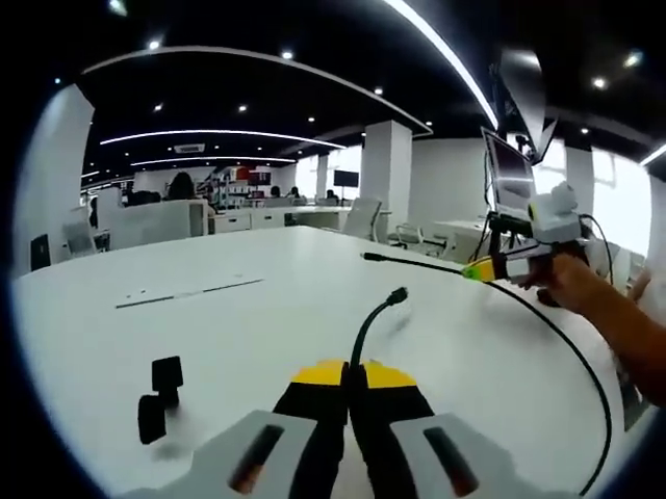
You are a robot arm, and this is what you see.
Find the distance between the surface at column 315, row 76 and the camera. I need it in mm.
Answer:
The depth is 2432 millimeters.
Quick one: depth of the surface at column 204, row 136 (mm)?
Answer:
The surface at column 204, row 136 sits about 4203 millimeters away.
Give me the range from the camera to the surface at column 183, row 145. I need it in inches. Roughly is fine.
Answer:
About 167 inches.
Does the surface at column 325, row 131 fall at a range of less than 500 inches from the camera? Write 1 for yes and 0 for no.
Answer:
1
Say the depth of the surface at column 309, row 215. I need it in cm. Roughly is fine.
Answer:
Approximately 309 centimeters.
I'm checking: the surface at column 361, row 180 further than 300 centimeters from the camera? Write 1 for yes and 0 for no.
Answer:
1
